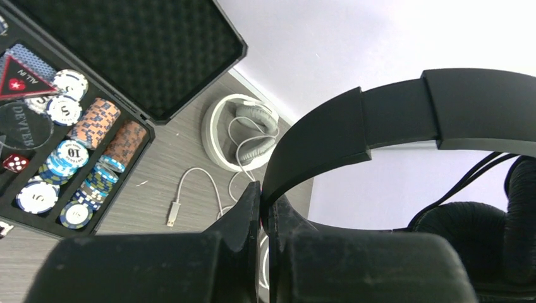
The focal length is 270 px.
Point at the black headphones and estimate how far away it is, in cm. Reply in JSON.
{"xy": [466, 107], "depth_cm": 7.0}
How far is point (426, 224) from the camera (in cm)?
17.0
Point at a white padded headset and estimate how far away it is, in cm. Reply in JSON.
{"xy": [255, 113], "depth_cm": 65.6}
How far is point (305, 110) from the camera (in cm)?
88.0
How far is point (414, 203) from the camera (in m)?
0.872
